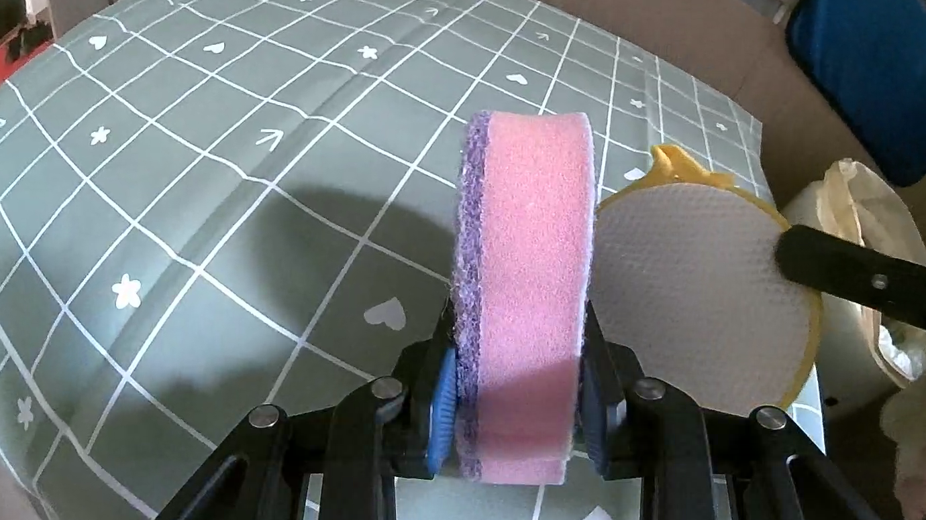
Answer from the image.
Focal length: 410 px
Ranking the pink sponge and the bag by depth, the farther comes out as the bag.
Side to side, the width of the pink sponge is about 3.1cm.
